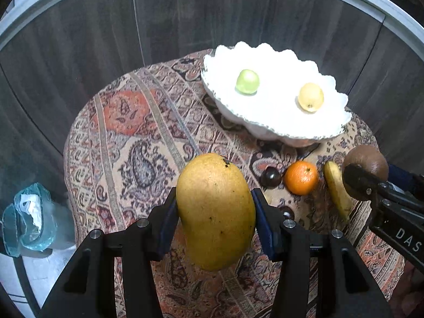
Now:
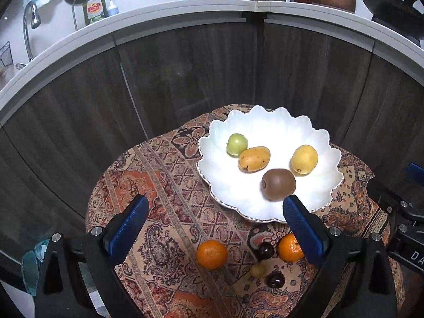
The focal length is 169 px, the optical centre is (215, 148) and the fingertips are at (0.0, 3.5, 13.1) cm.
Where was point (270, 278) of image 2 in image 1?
[278, 210]
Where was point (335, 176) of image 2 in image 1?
[343, 115]
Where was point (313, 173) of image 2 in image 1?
[319, 112]
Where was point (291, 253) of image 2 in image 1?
[300, 183]
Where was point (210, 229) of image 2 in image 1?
[207, 147]
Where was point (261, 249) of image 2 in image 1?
[266, 175]
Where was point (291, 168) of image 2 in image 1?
[298, 104]
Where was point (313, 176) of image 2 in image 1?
[318, 116]
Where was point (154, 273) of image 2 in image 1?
[133, 198]
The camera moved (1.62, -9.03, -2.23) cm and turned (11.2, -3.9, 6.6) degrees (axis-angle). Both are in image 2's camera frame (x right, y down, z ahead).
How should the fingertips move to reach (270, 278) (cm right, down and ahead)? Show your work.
Match in image 1: (278, 210)
Lens distortion: too large to triangulate
Estimated depth ≈ 17.9 cm
Right of the camera ≈ 7.8 cm
Down from the camera ≈ 18.7 cm
Offset = (right, down, depth) - fingertips = (7.8, 18.7, 17.9) - (0.0, 3.5, 13.1) = (7.8, 15.2, 4.8) cm
Would closing now pinch that exact spot? no
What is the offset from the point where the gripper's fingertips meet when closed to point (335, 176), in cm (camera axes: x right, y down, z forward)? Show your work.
Match in image 1: (343, 115)
Lens distortion: too large to triangulate
Estimated depth ≈ 24.8 cm
Right of the camera ≈ 21.8 cm
Down from the camera ≈ 5.2 cm
Offset = (right, down, depth) - fingertips = (21.8, 5.2, 24.8) - (0.0, 3.5, 13.1) = (21.8, 1.7, 11.7) cm
Would closing now pinch that exact spot? no
